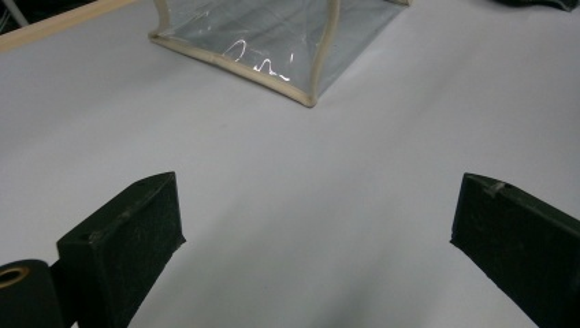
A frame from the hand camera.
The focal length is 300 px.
[request] what's the real distance point (272, 258) to point (10, 198)
No need to be exact.
[reply] That's roughly 18 centimetres.
[request] what's the real distance point (279, 140) to point (531, 264)
No need to be exact.
[reply] That's roughly 19 centimetres.
[request] what's the real distance point (121, 231) to point (370, 308)
No need to be exact.
[reply] That's roughly 14 centimetres.
[request] In terms of distance to the camera, which is greater: point (322, 166) or point (370, 308)?
[reply] Point (322, 166) is the more distant one.
[request] Could you estimate how far point (279, 140) is from the camera? No need to be exact.
[reply] 24 centimetres, roughly.
[request] Of the two, point (272, 258) and point (121, 231), which is closest to the camera?
[reply] It looks like point (121, 231) is nearer.
